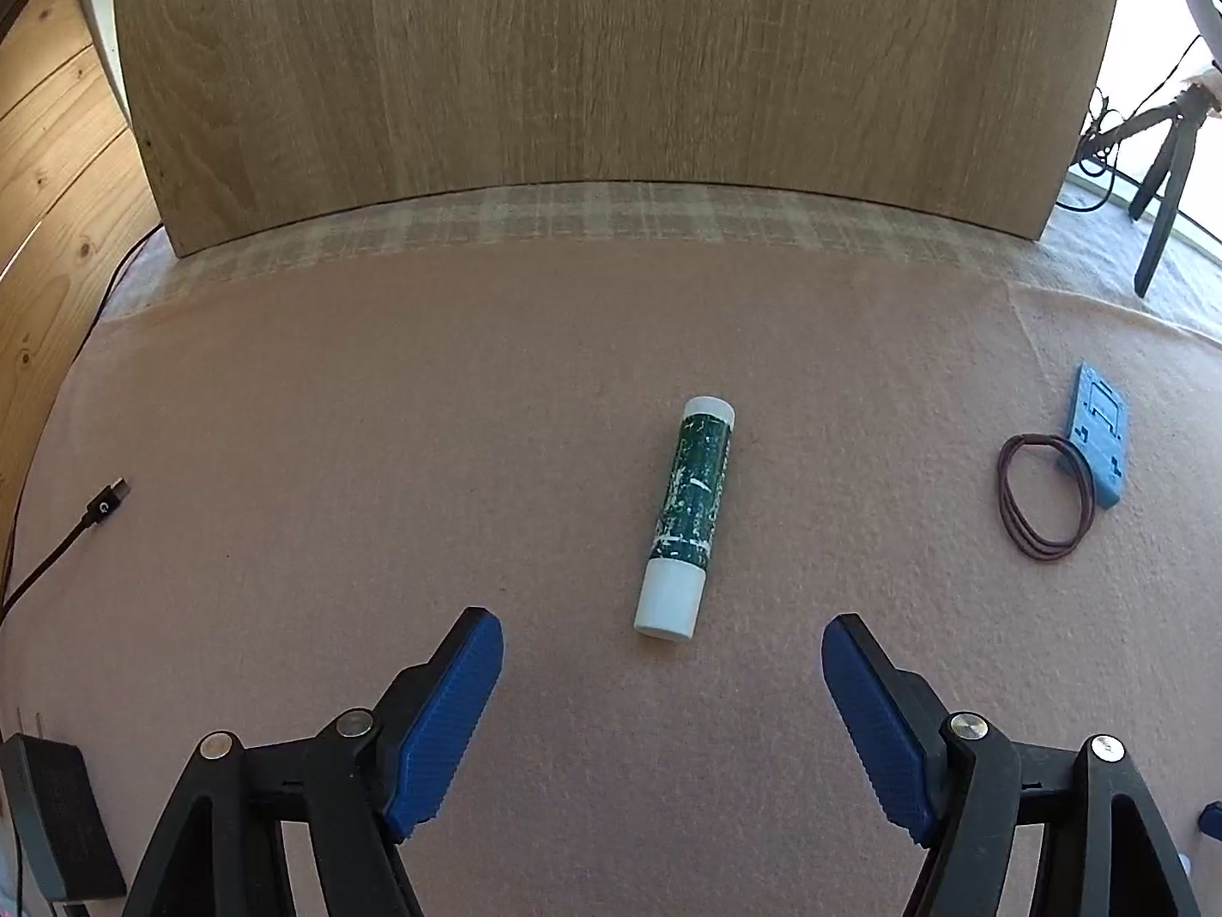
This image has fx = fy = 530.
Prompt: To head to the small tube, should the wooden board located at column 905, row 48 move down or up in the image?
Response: down

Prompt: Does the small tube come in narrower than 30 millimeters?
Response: yes

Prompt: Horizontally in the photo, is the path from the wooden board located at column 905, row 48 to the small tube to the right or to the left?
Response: left

